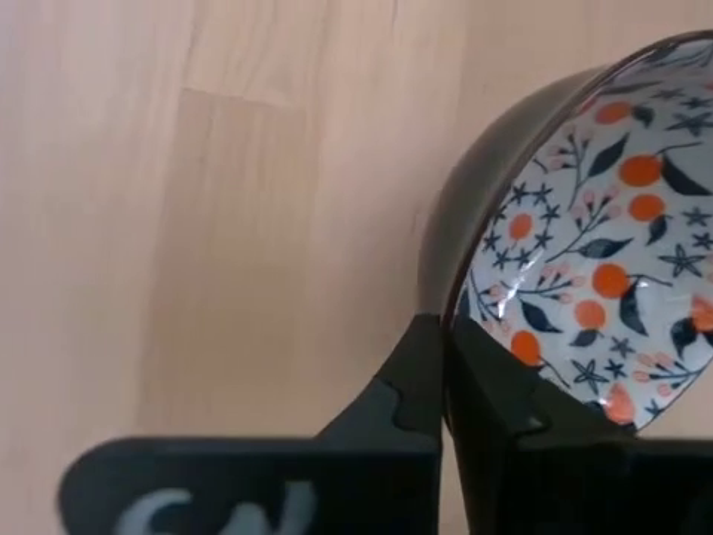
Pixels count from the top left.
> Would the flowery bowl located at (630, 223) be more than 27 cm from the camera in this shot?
No.
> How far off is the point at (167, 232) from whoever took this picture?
15.8 cm.
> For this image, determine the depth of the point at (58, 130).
15.7 cm.
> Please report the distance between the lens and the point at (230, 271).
16.0 cm.
